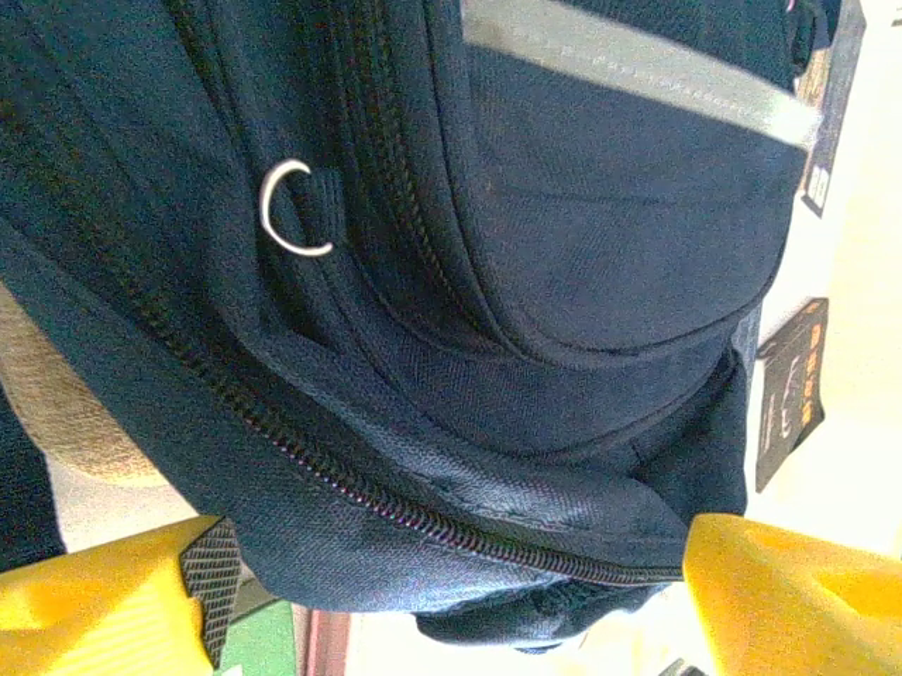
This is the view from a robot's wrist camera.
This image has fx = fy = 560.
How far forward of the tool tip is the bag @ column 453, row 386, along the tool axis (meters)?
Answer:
0.021 m
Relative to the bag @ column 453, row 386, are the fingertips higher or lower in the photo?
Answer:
Lower
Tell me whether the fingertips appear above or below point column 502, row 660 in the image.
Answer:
Above
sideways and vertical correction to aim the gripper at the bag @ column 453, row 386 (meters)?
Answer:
Left: 0.001 m and up: 0.019 m
